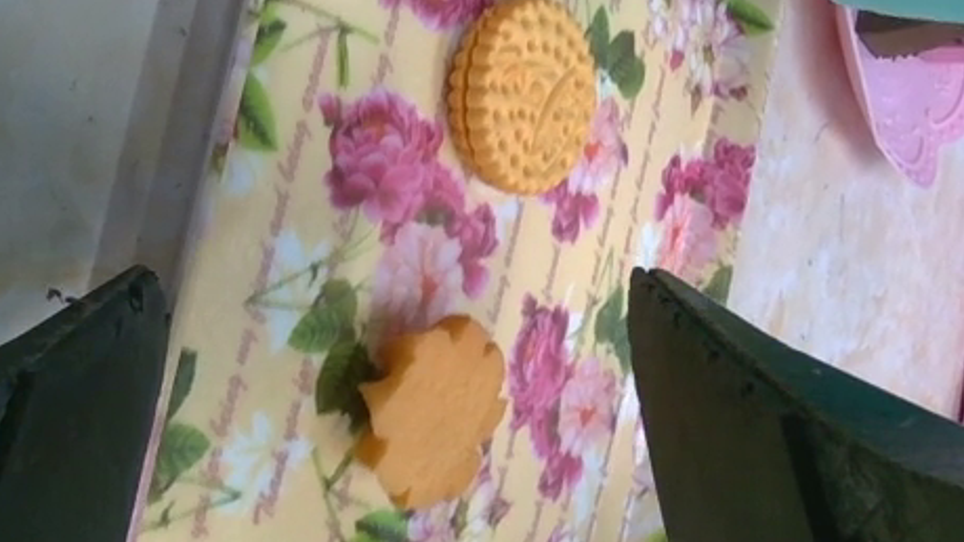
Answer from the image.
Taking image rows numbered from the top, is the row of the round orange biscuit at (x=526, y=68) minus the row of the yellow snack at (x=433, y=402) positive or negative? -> negative
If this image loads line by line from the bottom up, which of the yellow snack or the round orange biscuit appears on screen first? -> the yellow snack
